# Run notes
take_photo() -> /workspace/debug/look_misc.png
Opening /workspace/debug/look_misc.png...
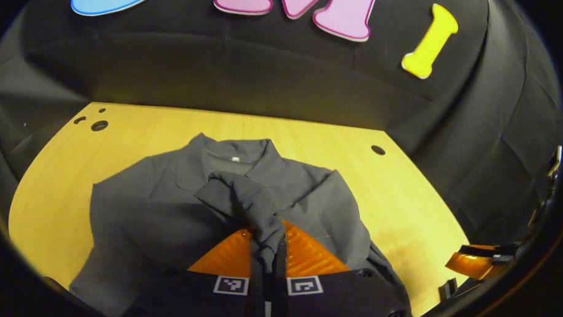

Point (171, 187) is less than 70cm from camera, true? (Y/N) Y.
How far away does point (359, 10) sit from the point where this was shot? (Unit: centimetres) 28.5
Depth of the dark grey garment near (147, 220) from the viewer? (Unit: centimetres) 24.2
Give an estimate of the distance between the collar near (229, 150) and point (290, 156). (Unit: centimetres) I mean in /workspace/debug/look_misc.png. 14.4
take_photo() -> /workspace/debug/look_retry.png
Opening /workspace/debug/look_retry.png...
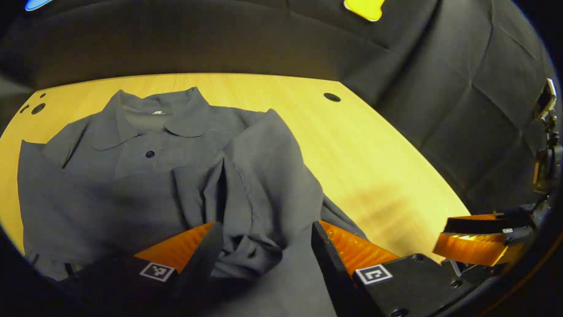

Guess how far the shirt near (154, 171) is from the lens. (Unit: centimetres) 22.6
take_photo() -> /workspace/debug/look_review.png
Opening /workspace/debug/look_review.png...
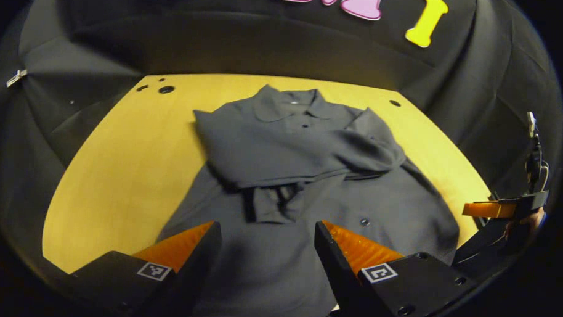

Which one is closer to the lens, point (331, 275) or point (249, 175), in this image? point (331, 275)
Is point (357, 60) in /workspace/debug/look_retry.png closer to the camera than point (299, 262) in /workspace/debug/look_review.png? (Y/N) N.
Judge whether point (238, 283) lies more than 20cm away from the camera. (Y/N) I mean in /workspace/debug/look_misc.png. N.
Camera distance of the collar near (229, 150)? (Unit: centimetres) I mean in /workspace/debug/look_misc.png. 43.2
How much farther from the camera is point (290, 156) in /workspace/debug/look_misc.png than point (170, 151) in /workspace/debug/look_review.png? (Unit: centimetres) 14.3
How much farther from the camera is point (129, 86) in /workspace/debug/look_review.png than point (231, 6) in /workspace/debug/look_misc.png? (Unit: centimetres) 27.5
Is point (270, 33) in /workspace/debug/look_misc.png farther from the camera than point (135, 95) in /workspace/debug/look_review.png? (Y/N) N.
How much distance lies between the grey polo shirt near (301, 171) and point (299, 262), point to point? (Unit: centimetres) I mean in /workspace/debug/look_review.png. 15.2
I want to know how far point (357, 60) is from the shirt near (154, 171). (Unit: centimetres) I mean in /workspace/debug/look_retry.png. 65.0
